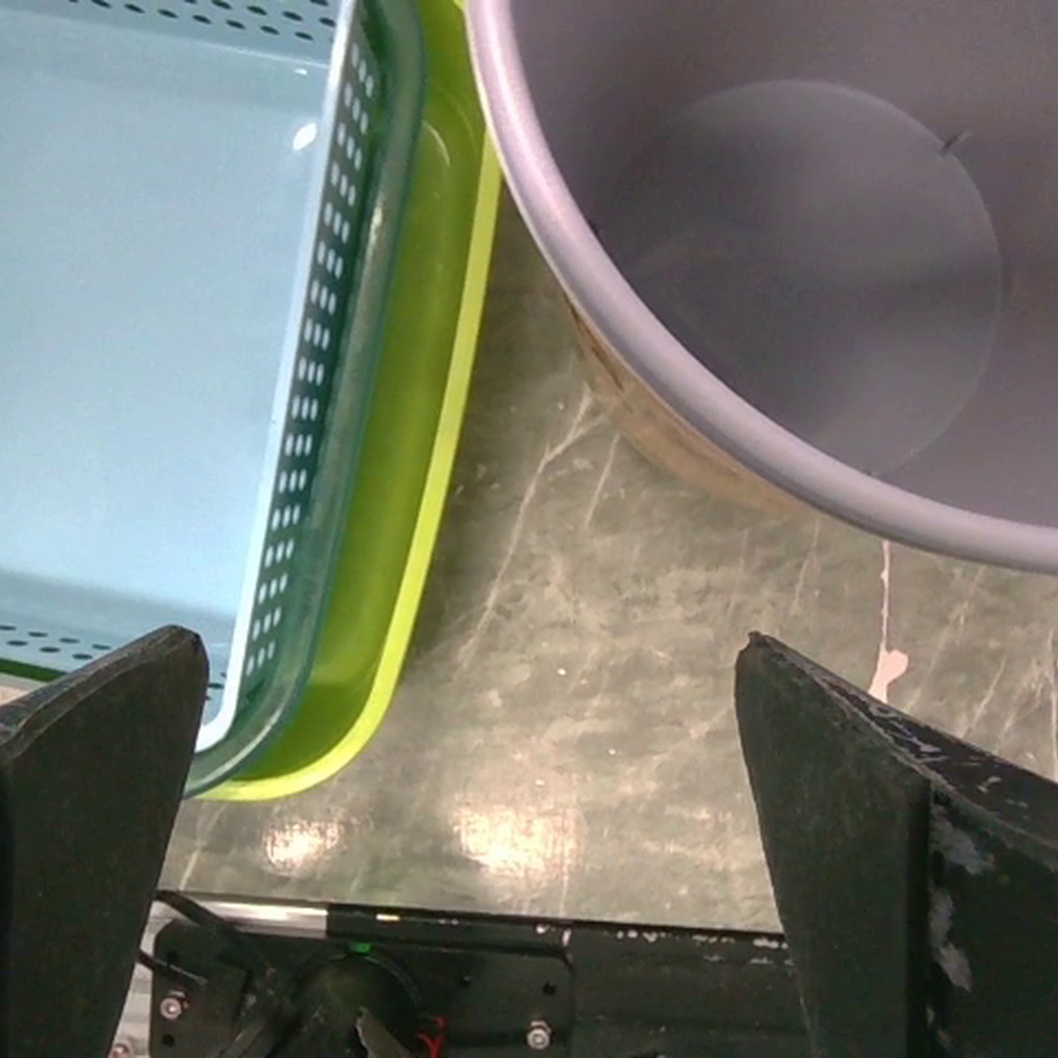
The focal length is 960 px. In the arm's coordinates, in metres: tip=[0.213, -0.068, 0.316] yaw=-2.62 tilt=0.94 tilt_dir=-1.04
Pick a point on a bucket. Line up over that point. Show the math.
Bucket: pixel (997, 254)
Where the gripper would land: (505, 605)
Offset right in the picture ≈ 0.229 m
Offset up in the picture ≈ 0.166 m
Picture right, in the arm's axes = (cos(yaw), sin(yaw)) = (cos(-2.62), sin(-2.62)) = (-0.867, -0.498)
Picture up, in the arm's axes = (-sin(yaw), cos(yaw)) = (0.498, -0.867)
Move = offset right × picture right + offset up × picture up = 0.229 × (-0.867, -0.498) + 0.166 × (0.498, -0.867) = (-0.116, -0.258) m
New position = tip + move = (0.213, -0.068) + (-0.116, -0.258) = (0.097, -0.326) m
Length of the move = √((-0.116)² + (-0.258)²) = 0.283 m
Lined up already (within 0.02 m)? 0.283 ≥ 0.02, so no
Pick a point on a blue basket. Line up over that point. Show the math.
Blue basket: pixel (82, 186)
Where the gripper would land: (505, 605)
Offset right in the picture ≈ -0.189 m
Offset up in the picture ≈ 0.185 m
Picture right, in the arm's axes = (cos(yaw), sin(yaw)) = (cos(-2.62), sin(-2.62)) = (-0.867, -0.498)
Picture up, in the arm's axes = (-sin(yaw), cos(yaw)) = (0.498, -0.867)
Move = offset right × picture right + offset up × picture up = -0.189 × (-0.867, -0.498) + 0.185 × (0.498, -0.867) = (0.256, -0.066) m
New position = tip + move = (0.213, -0.068) + (0.256, -0.066) = (0.469, -0.134) m
Length of the move = √(0.256² + (-0.066)²) = 0.264 m
Lined up already (within 0.02 m)? 0.264 ≥ 0.02, so no
